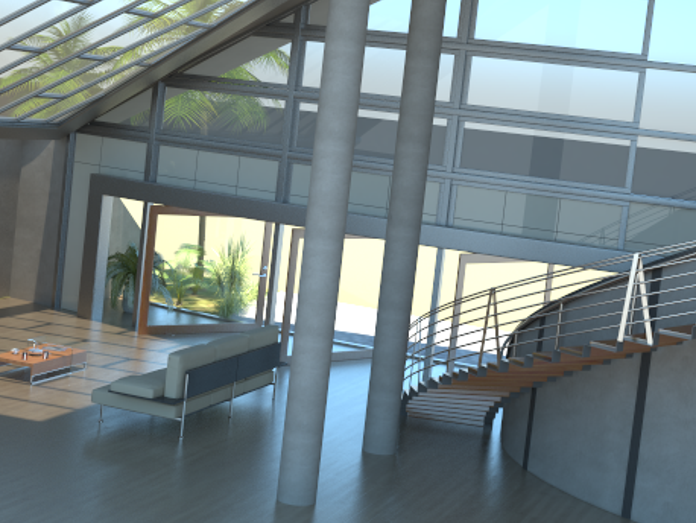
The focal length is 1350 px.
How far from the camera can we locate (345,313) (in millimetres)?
20063

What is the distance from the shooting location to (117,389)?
48.4 feet

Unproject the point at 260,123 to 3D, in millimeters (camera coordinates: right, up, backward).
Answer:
(-1282, 2024, -19809)

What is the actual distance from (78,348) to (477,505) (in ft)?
20.7

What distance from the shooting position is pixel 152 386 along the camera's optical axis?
14.7 metres

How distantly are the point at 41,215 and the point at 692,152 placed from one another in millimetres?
10577

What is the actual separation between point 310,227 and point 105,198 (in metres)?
9.20

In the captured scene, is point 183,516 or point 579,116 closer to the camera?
point 183,516

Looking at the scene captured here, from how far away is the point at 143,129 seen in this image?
20.9 m

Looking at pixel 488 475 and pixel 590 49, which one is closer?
pixel 488 475

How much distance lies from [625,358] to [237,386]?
5022 millimetres

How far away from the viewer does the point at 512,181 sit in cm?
1825

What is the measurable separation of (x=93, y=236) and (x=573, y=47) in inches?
319

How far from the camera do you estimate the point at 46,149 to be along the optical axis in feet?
72.3

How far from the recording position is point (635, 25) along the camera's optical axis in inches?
694

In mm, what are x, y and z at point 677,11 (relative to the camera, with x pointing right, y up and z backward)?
(4317, 3279, -17475)

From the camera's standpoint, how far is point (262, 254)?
2168 cm

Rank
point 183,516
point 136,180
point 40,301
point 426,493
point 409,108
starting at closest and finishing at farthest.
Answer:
point 183,516 → point 426,493 → point 409,108 → point 136,180 → point 40,301

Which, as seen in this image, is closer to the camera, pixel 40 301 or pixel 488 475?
pixel 488 475

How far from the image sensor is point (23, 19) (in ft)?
51.0

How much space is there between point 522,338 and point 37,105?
828 centimetres

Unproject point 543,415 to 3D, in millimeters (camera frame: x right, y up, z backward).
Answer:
(2128, -1678, -14682)

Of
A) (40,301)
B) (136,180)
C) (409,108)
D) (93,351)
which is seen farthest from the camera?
(40,301)
